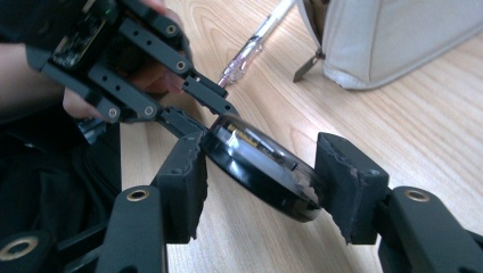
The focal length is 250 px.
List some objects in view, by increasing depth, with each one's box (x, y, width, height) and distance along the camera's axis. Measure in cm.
1. beige pencil case: [295, 0, 188, 90]; 12.5 cm
2. clear pen: [218, 0, 77, 88]; 21.0 cm

